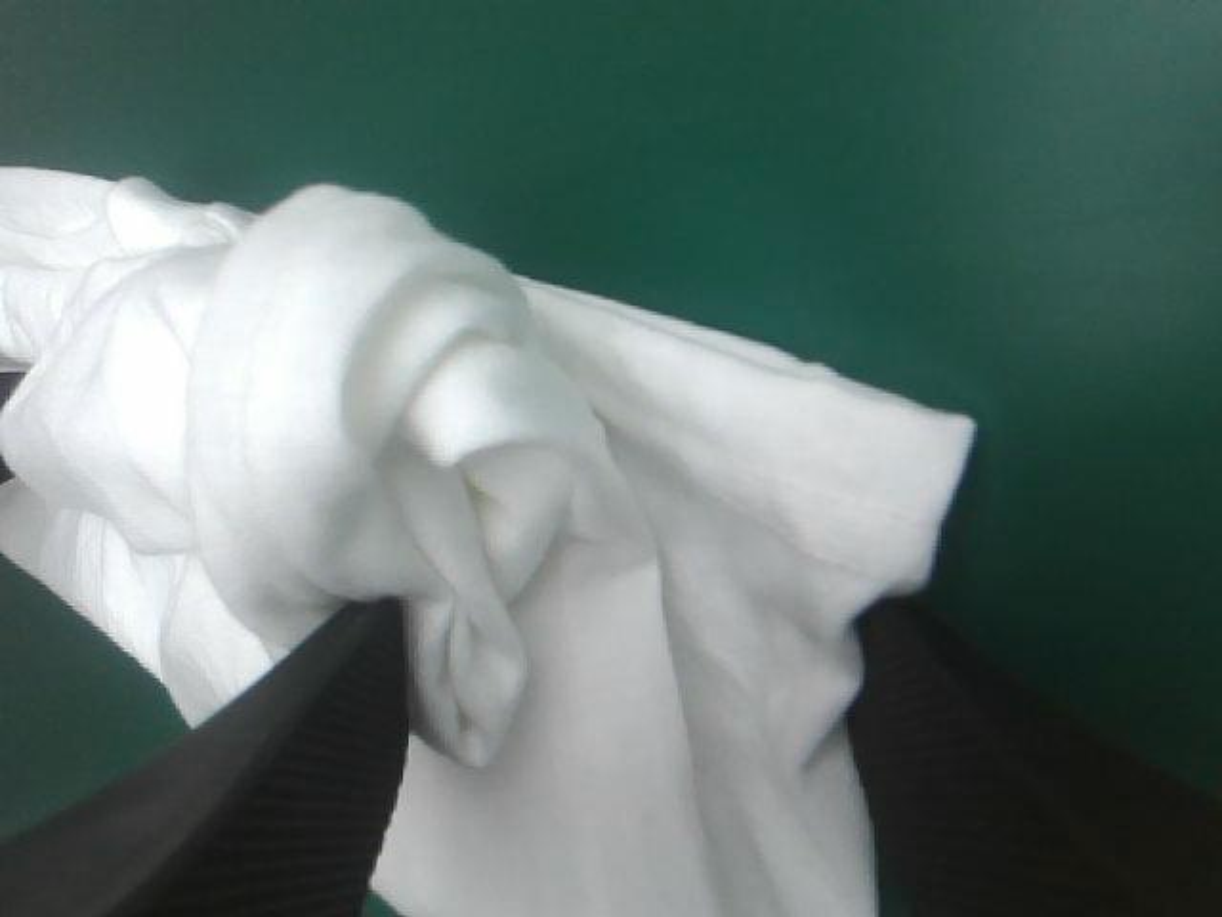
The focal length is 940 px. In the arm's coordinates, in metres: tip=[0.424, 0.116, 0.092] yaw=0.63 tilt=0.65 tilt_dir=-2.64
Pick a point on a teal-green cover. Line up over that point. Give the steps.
Teal-green cover: pixel (860, 191)
Where the gripper would land: (630, 654)
Gap right in the image ≈ 0.020 m
Gap up in the image ≈ 0.060 m
Image right, in the arm's axes = (cos(yaw), sin(yaw)) = (cos(0.63), sin(0.63)) = (0.808, 0.589)
Image up, in the arm's axes = (-sin(yaw), cos(yaw)) = (-0.589, 0.808)
Move = gap right × image right + gap up × image up = 0.020 × (0.808, 0.589) + 0.060 × (-0.589, 0.808) = (-0.019, 0.060) m
New position = tip + move = (0.424, 0.116) + (-0.019, 0.060) = (0.405, 0.176) m
Length of the move = √((-0.019)² + 0.060²) = 0.063 m
Already lined up (within 0.02 m)? 0.063 ≥ 0.02, so no
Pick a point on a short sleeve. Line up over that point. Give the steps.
Short sleeve: pixel (841, 461)
Where the gripper would land: (630, 654)
Gap right in the image ≈ 0.023 m
Gap up in the image ≈ 0.029 m
Image right, in the arm's axes = (cos(yaw), sin(yaw)) = (cos(0.63), sin(0.63)) = (0.808, 0.589)
Image up, in the arm's axes = (-sin(yaw), cos(yaw)) = (-0.589, 0.808)
Move = gap right × image right + gap up × image up = 0.023 × (0.808, 0.589) + 0.029 × (-0.589, 0.808) = (0.002, 0.037) m
New position = tip + move = (0.424, 0.116) + (0.002, 0.037) = (0.426, 0.153) m
Length of the move = √(0.002² + 0.037²) = 0.037 m
Already lined up (within 0.02 m)? 0.037 ≥ 0.02, so no
